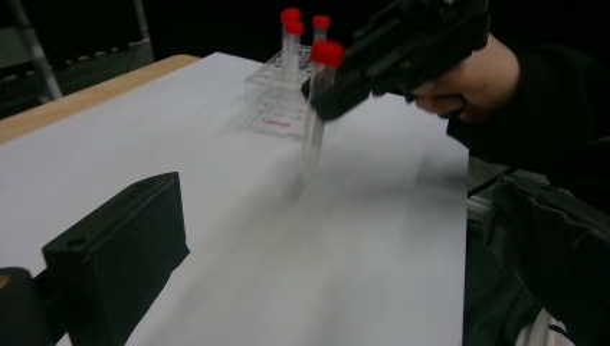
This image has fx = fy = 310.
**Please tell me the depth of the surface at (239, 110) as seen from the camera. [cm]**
46.5 centimeters

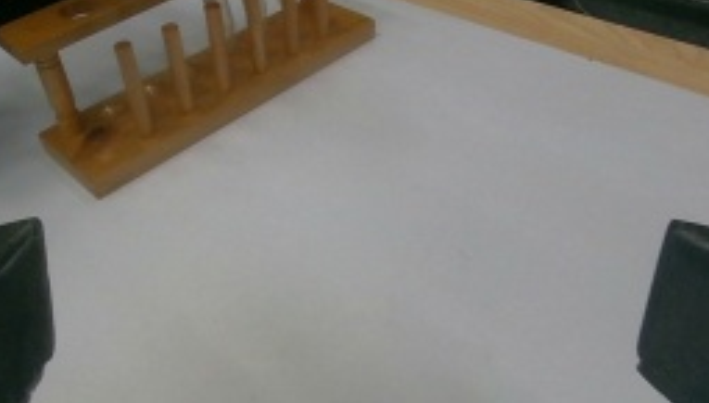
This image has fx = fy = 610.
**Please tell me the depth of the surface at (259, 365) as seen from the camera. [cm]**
25.4 centimeters

